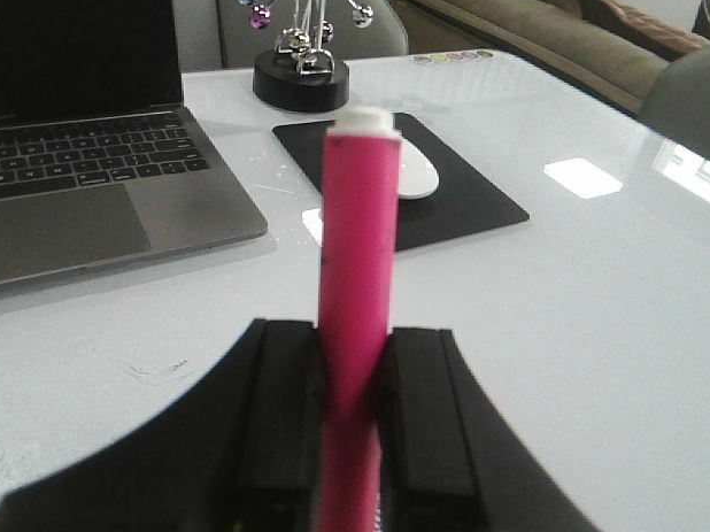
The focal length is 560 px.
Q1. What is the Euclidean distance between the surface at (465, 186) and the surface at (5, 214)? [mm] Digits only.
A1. 365

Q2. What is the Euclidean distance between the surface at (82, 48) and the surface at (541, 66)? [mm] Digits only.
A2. 1002

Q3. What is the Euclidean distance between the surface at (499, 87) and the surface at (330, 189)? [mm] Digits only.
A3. 689

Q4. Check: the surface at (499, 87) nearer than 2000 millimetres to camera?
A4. yes

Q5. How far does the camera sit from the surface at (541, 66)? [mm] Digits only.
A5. 1208

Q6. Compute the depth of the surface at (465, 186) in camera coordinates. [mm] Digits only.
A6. 514

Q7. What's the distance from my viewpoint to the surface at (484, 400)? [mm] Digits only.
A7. 92

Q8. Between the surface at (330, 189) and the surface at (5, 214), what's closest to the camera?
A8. surface at (330, 189)

